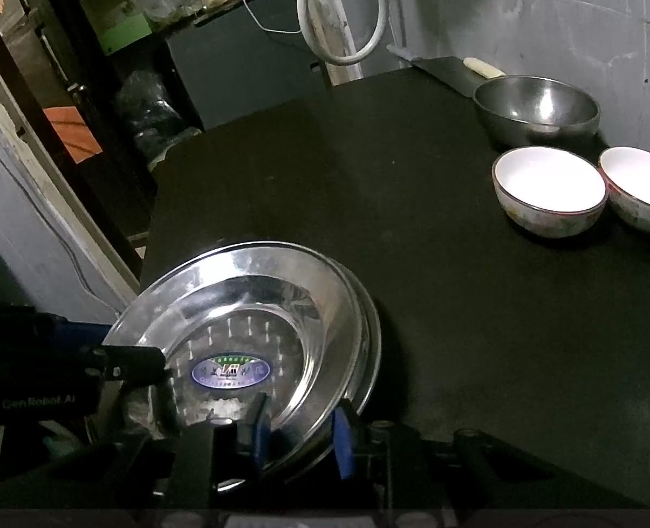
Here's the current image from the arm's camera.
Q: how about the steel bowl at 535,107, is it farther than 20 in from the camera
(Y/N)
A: N
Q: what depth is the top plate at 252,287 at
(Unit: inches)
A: approximately 8.9 in
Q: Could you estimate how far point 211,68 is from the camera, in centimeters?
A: approximately 104.7 cm
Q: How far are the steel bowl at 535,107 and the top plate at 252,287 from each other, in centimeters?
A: approximately 32.5 cm
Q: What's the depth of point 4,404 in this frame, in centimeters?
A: approximately 10.7 cm
